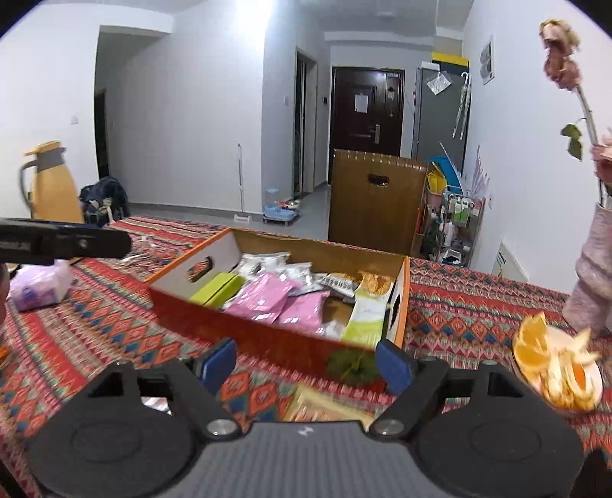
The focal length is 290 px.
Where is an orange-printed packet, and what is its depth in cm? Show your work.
Pixel: (377, 284)
Endpoints: (360, 281), (390, 288)
Span in the image = √((390 - 360)² + (288 - 281)²) = 31 px
Real span ≈ 4.9 cm
Distance = focal length · real span / span in the image = 290 · 4.9 / 31 = 45.8 cm
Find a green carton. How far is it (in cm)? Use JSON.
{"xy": [216, 289], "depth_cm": 41.1}
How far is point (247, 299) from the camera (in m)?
0.369
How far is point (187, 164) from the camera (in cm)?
290.5
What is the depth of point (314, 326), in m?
0.339
